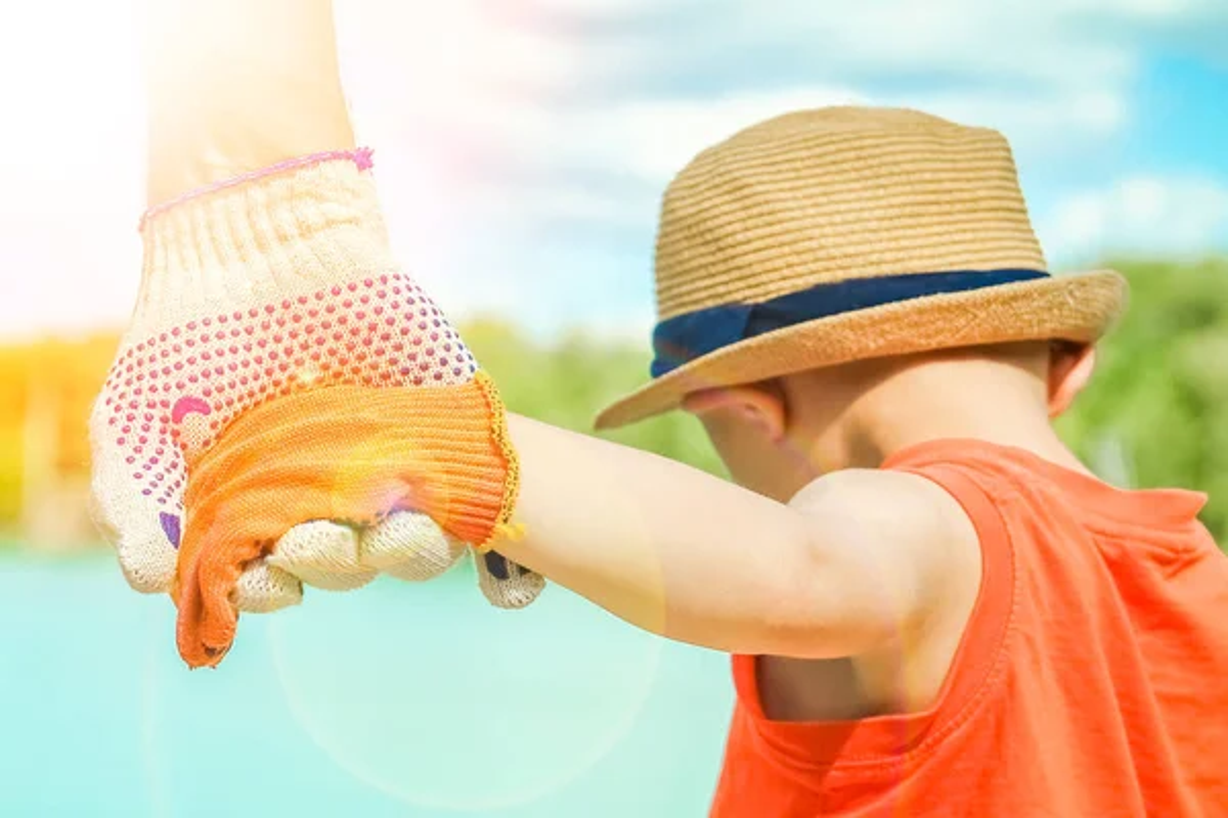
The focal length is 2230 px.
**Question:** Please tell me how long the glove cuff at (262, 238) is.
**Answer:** about 3.4 inches

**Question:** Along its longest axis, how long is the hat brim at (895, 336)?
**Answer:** about 10.0 inches

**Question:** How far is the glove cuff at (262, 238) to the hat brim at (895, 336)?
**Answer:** about 13.9 inches

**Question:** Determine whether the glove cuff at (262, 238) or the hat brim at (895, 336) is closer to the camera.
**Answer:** the glove cuff

